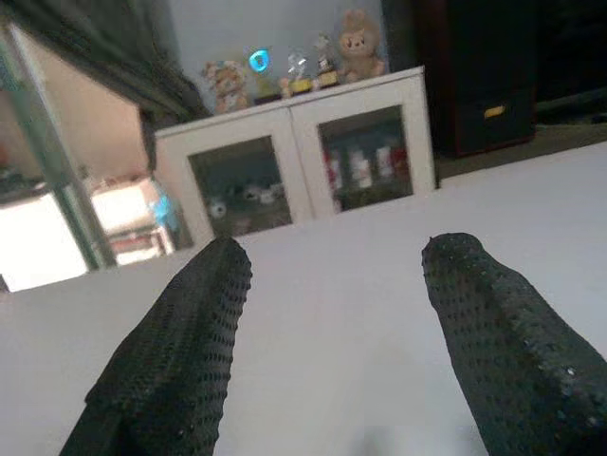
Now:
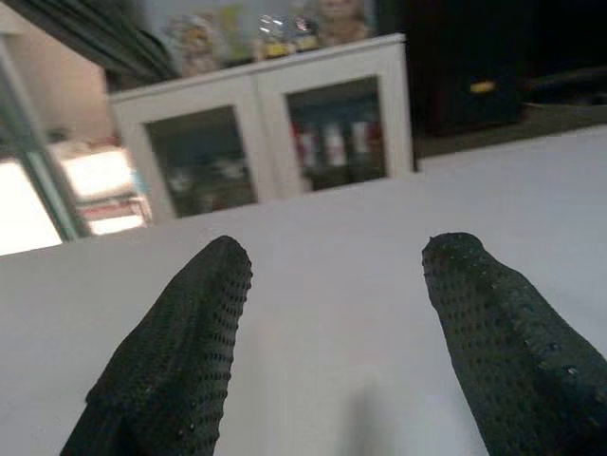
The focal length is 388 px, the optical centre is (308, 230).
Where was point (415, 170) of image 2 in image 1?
[437, 188]
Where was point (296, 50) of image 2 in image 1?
[320, 86]
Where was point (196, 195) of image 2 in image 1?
[232, 220]
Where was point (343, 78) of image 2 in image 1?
[370, 108]
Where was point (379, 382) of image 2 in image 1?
hidden
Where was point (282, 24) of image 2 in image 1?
[305, 63]
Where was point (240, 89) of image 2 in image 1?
[276, 122]
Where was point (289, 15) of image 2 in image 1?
[312, 55]
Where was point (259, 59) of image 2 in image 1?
[287, 95]
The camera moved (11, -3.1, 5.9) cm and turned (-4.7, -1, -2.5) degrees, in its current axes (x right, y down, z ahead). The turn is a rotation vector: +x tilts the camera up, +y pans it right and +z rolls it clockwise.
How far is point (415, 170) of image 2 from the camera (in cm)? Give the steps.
In image 1: (437, 188)
Lens distortion: small
Corrected for the turn = (437, 188) rotated by (4.7, 1, 2.5) degrees = (449, 161)
Disparity in x = 449 - 415 = 34 px
Pixels from centre = 449 - 308 = 141 px
Depth = (focal length * move right - pixels from centre * move ahead) / disparity = (388 * 11 - 141 * 5.9) / 34 = (4268 - 831.9) / 34 = 3436.1 / 34 = 101.1 cm
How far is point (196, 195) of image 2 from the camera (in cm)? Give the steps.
In image 1: (232, 220)
Lens distortion: small
Corrected for the turn = (232, 220) rotated by (4.7, 1, 2.5) degrees = (240, 185)
Disparity in x = 240 - 196 = 44 px
Pixels from centre = 240 - 308 = -68 px
Depth = (focal length * move right - pixels from centre * move ahead) / disparity = (388 * 11 - (-68) * 5.9) / 44 = (4268 - (-401.2)) / 44 = 4669.2 / 44 = 106.1 cm
